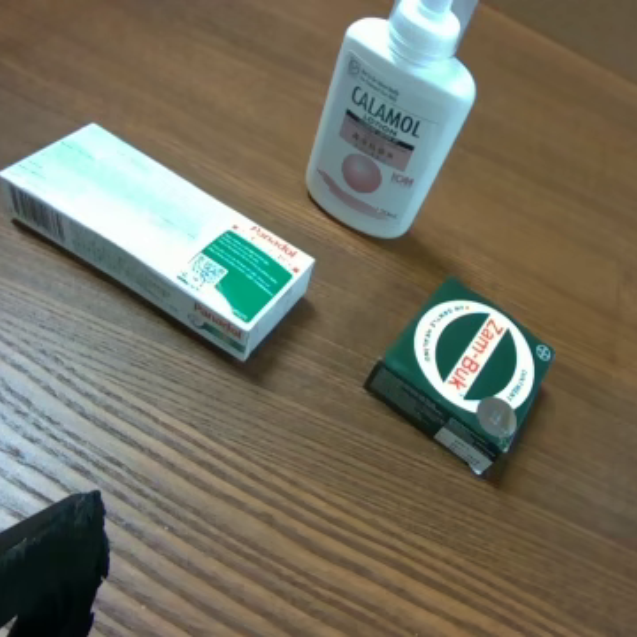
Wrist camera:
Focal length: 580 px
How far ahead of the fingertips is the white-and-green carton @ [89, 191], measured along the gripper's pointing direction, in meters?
0.160

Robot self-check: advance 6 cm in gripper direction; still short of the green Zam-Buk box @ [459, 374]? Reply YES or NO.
YES

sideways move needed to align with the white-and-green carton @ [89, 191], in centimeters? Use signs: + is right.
-12.1

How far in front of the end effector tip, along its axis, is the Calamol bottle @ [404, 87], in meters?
0.187

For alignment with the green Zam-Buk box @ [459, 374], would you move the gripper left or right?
right

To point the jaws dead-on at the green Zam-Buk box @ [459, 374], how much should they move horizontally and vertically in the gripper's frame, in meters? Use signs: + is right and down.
[0.030, 0.054]

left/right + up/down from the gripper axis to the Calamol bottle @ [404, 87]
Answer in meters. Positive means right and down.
[0.007, -0.054]

